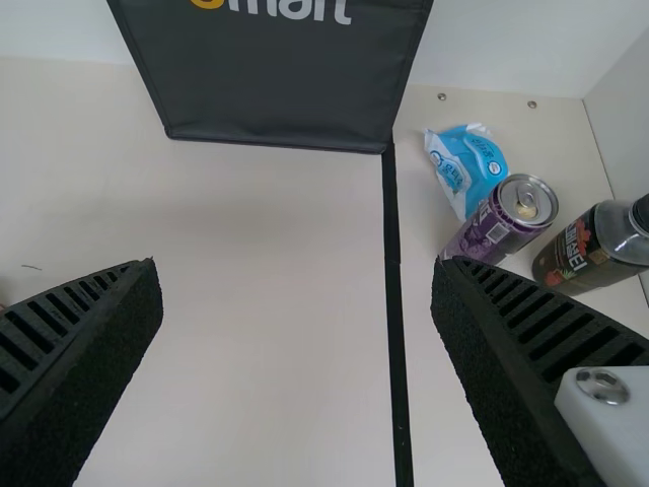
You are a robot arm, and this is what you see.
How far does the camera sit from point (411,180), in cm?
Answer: ~52.3 cm.
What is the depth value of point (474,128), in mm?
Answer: ~524 mm.
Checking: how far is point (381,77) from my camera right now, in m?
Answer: ~0.427 m.
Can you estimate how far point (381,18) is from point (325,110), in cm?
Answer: ~12.7 cm.
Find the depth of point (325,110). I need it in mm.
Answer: ~471 mm.
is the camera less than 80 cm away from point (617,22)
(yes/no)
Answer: Yes.
